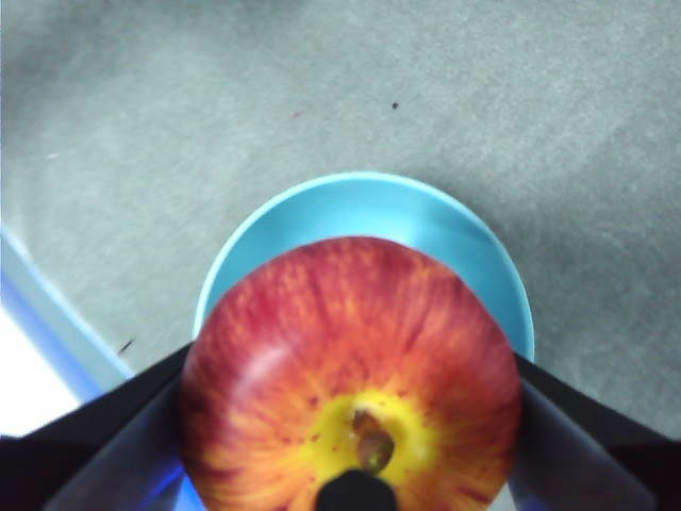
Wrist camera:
Tell me the distance between the camera and the bowl at (362, 208). Measure in cm. Round it. Spell it out. Nineteen centimetres.
Please report the distance between the lens and the spot at (181, 56). Measure in cm. Round it. Spell it out. Twenty-five centimetres.
Of the two, the spot at (546, 199) and the spot at (381, 415), which one is farther back? The spot at (546, 199).
Compute the norm of the vector from the spot at (256, 205) to the apple at (351, 373). Measure in cm. Round it. Spell it out. Seventeen centimetres.
